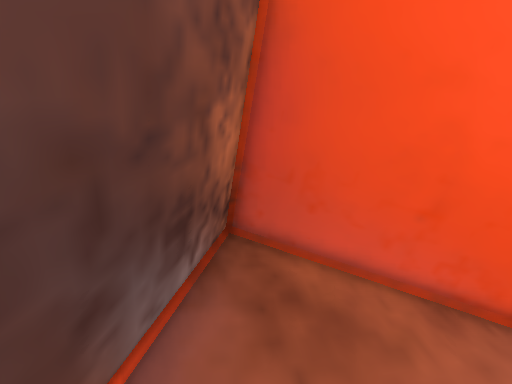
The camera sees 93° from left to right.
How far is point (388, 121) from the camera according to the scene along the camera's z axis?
263 mm

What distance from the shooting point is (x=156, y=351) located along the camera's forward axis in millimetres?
211

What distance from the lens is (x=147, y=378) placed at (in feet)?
0.633

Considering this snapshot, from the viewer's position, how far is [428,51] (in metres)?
0.231

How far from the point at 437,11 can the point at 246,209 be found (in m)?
0.294

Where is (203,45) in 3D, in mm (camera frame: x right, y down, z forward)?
(-37, -102, 170)

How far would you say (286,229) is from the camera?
0.354 metres

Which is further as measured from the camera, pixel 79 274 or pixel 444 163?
pixel 444 163

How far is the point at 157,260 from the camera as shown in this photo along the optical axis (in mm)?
195

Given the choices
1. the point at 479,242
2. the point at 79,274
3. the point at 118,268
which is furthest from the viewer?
the point at 479,242

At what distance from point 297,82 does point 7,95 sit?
9.90 inches

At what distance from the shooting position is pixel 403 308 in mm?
304

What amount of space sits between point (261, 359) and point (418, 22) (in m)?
0.340

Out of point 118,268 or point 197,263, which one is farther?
point 197,263

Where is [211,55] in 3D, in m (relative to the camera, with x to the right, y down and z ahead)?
(-0.034, -0.103, 0.184)

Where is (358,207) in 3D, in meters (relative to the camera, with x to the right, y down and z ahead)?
(0.130, 0.020, 0.310)

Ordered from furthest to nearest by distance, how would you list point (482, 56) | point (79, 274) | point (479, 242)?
point (479, 242) > point (482, 56) > point (79, 274)

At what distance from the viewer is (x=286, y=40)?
0.261m

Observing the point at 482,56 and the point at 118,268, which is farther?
the point at 482,56

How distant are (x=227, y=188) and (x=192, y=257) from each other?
98 mm

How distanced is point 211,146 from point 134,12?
0.423ft

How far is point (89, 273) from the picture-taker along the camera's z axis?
12.9 cm

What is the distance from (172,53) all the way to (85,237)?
0.363 feet
